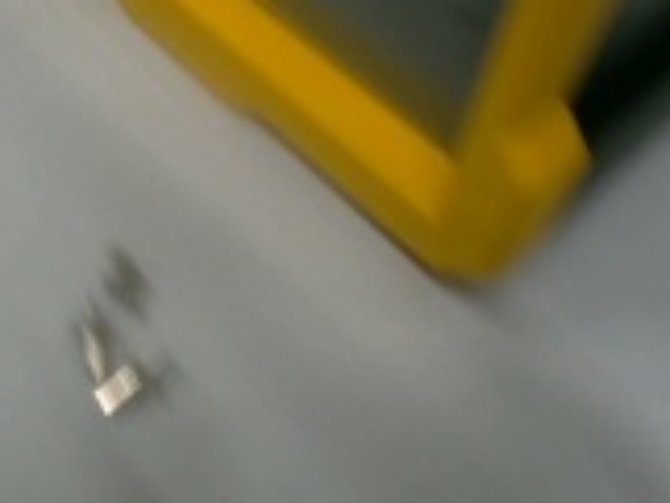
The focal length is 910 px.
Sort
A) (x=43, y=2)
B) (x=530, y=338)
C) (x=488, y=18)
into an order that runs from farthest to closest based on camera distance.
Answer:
(x=43, y=2)
(x=530, y=338)
(x=488, y=18)

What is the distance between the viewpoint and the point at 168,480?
0.180m

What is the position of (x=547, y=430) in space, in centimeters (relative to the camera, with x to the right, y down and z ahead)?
(4.3, 3.6, 19.7)

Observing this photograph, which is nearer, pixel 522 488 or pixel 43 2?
pixel 522 488

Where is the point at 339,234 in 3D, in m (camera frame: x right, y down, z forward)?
(0.000, -0.004, 0.216)

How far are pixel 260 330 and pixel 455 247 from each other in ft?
0.150

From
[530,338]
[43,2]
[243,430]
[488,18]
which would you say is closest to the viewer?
[488,18]

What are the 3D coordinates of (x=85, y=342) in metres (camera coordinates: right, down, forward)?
(-0.054, 0.020, 0.192)

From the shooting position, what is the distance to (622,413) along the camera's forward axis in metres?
0.202

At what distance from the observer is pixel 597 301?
21.6 cm

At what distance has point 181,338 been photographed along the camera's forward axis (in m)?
0.196

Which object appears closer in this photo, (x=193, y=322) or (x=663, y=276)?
(x=193, y=322)

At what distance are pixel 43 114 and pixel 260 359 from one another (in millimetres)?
86

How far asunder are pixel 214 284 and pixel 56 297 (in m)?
0.035

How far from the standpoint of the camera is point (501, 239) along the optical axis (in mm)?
182

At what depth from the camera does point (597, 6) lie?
144mm

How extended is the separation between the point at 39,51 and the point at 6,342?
87 millimetres

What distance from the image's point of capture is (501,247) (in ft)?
0.608

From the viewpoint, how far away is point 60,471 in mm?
178

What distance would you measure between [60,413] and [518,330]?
10.1cm

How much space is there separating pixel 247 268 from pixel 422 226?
0.041 meters

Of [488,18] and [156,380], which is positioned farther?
[156,380]

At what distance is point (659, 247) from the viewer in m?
0.226
